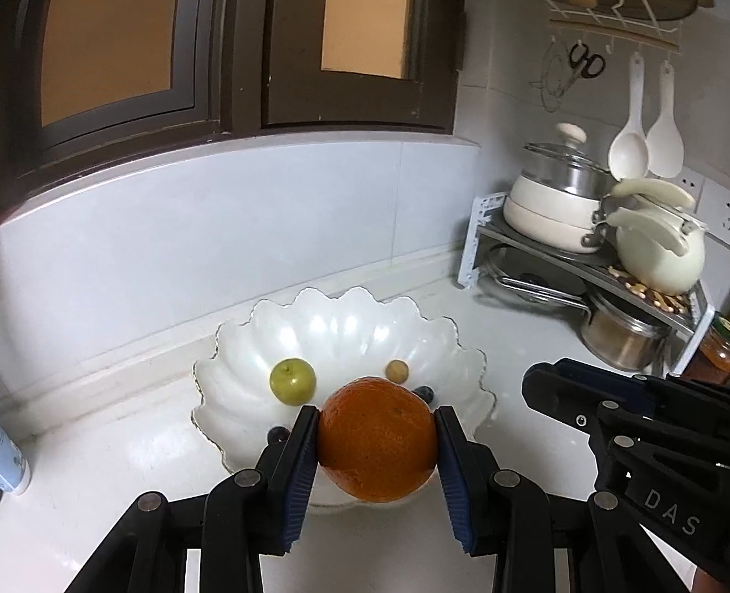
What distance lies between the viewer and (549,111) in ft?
1.544

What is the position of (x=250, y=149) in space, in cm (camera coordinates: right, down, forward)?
(-12.3, -16.0, 33.0)

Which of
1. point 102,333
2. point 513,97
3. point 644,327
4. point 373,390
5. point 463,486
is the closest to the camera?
point 463,486

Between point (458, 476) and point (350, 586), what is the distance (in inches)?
8.26

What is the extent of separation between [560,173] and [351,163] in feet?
0.968

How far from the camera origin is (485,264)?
574mm

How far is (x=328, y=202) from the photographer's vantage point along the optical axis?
1.389 feet

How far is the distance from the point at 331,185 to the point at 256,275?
146 millimetres

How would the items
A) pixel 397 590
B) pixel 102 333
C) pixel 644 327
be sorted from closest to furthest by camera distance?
pixel 397 590, pixel 102 333, pixel 644 327

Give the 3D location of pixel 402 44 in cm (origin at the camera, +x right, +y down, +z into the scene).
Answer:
(5.7, -42.1, 45.1)

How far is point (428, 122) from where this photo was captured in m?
0.535

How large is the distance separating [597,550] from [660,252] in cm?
46.7

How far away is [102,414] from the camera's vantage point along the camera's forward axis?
306mm

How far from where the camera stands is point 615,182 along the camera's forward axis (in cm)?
39.5

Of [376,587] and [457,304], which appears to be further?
[457,304]

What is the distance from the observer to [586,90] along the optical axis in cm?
38.9

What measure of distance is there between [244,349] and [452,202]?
41.5cm

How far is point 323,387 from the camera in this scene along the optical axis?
0.369 meters

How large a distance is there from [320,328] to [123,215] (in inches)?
10.45

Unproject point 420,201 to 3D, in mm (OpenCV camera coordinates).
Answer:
(86, -151, 519)

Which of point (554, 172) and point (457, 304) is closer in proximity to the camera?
point (554, 172)

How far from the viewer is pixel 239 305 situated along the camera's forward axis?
1.340ft

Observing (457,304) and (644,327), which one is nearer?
(644,327)
